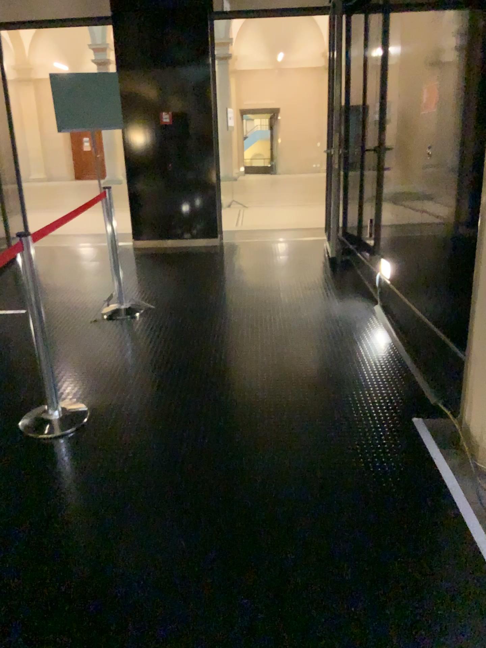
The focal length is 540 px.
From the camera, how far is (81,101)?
3980mm

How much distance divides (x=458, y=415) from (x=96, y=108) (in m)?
3.22

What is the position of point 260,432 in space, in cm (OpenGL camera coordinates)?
(10, -59, -276)

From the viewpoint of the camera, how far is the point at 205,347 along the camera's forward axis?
3832 millimetres

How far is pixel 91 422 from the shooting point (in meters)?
2.93

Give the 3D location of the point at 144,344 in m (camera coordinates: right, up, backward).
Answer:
(-0.71, -0.20, -3.93)

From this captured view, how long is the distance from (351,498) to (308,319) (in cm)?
214

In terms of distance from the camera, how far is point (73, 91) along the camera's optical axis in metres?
3.96

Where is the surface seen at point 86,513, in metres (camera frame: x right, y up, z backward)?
(-0.64, -0.81, -2.23)

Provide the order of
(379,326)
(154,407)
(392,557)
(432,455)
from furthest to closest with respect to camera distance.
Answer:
(379,326)
(154,407)
(432,455)
(392,557)

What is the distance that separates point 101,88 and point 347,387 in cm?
279

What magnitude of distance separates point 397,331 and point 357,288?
110cm

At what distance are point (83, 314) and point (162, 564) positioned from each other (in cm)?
292

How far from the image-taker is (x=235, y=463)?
8.28ft

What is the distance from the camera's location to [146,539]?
2.08 m

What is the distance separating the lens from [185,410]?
2.99 metres

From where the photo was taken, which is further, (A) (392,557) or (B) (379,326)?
(B) (379,326)

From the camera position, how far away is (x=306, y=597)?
1813 millimetres

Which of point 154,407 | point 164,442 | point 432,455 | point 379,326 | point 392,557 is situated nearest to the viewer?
point 392,557

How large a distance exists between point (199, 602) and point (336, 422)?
126 cm

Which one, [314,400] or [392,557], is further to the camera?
[314,400]

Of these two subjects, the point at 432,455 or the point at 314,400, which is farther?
the point at 314,400

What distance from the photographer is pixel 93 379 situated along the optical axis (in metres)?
3.37
